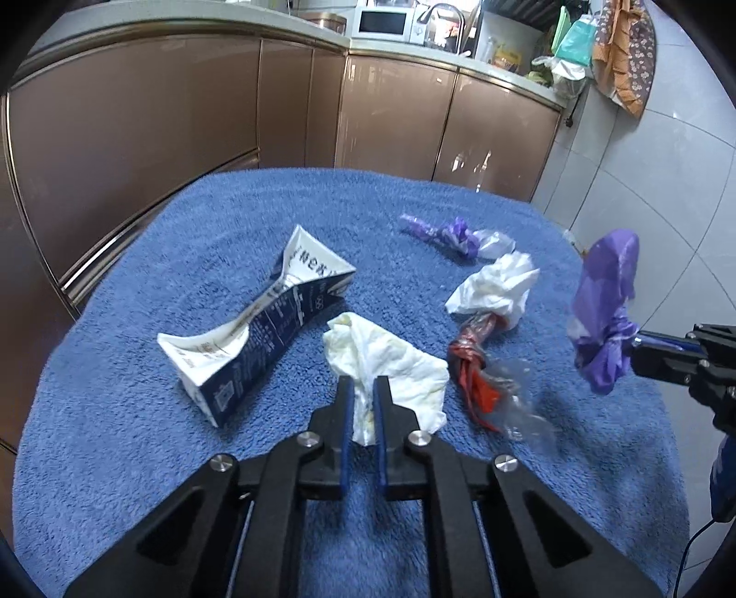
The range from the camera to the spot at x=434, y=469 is 2.6 inches.
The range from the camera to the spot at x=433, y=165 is 42.2 inches.
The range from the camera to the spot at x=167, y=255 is 8.8 inches.
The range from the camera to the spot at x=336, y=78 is 32.8 inches.
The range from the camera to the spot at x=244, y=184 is 13.0 inches.
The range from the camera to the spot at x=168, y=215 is 10.7 inches.
